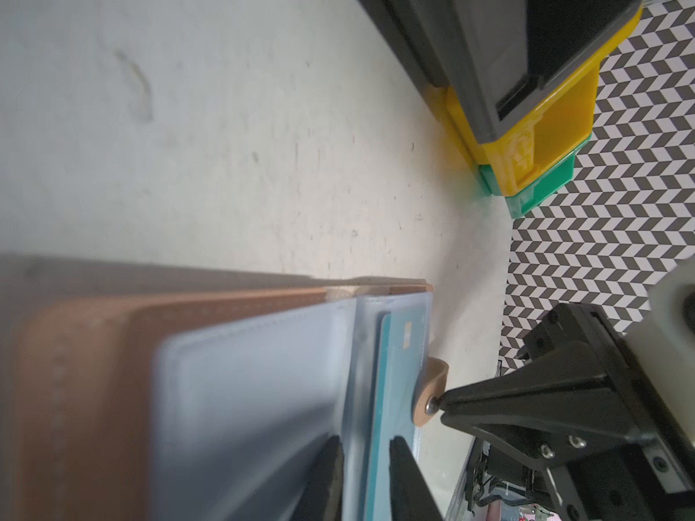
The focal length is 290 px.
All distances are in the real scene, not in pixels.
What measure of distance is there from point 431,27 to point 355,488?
136 mm

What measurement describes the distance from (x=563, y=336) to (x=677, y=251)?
68.2cm

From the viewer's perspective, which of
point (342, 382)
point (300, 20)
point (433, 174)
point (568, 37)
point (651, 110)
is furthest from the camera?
point (651, 110)

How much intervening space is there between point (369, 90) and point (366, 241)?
4.8 cm

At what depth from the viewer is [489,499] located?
38.9cm

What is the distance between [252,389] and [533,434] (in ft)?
0.520

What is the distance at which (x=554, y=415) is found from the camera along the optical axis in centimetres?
12.7

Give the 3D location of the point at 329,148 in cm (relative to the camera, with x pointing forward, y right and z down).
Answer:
(8.4, -0.5, -3.0)

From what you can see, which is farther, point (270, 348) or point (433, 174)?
point (433, 174)

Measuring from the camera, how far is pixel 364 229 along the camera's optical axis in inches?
4.17

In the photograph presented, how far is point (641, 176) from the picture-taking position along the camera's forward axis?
599mm

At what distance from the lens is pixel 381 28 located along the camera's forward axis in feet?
0.346

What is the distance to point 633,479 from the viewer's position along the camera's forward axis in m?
0.127

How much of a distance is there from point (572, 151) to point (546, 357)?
17.1 cm

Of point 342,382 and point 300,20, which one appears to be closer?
point 300,20

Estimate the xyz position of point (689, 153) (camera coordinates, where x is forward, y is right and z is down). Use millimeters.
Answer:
(560, 651, -192)

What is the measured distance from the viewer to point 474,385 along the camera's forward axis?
14.8 centimetres

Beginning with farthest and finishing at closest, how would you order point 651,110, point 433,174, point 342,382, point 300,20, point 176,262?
point 651,110 → point 433,174 → point 342,382 → point 300,20 → point 176,262

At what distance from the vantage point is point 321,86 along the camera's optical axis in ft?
0.261

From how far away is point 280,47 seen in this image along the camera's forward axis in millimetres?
67

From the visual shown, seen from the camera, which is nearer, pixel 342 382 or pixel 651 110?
pixel 342 382

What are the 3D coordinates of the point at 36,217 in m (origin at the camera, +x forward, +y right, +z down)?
(0.037, -0.039, -0.005)

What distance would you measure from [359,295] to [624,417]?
127mm
